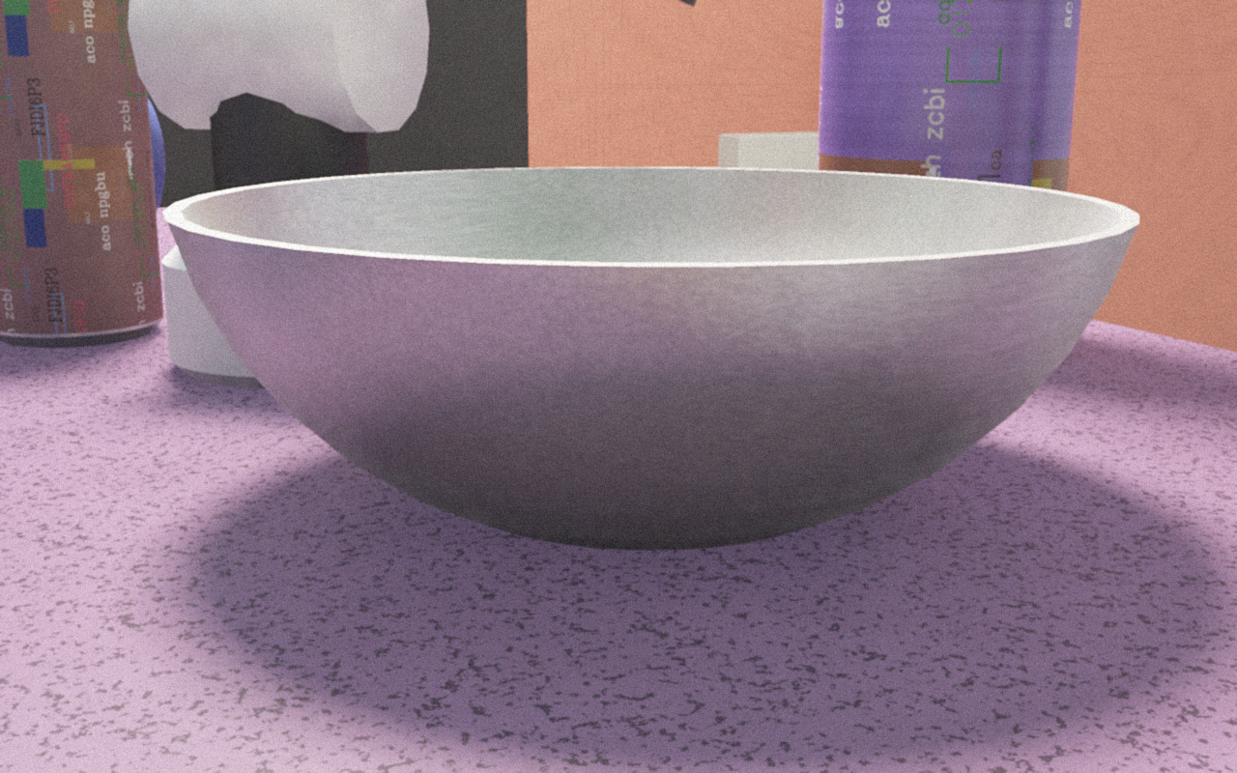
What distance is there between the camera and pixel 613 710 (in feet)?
0.606

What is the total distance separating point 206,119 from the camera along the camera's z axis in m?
0.377

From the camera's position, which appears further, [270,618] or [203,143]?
[203,143]

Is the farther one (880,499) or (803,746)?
(880,499)

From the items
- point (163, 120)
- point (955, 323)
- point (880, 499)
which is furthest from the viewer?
point (163, 120)

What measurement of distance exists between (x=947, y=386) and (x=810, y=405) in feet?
0.079

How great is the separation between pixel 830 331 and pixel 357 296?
6.7 cm

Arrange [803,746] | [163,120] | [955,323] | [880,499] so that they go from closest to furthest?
[803,746], [955,323], [880,499], [163,120]

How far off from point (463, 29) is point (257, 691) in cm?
78.8

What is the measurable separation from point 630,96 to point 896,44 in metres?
2.755

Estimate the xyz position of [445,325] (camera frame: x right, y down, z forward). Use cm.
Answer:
(-2.4, -0.9, 19.3)

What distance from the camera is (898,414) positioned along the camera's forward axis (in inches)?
8.17

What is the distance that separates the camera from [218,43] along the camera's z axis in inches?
13.95

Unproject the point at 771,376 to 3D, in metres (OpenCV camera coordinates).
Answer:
(0.022, -0.001, 0.194)

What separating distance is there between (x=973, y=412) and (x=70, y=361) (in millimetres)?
280

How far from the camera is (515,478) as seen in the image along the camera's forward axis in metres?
0.214

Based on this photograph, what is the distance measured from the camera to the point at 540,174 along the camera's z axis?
35.3 centimetres

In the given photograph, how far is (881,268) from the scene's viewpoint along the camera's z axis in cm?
18.9

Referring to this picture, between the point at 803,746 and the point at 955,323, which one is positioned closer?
the point at 803,746

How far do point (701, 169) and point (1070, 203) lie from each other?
0.104 m

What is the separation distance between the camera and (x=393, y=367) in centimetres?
20.2

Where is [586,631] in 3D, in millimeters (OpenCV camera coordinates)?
(-5, 37, 210)

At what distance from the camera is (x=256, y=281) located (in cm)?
21.0
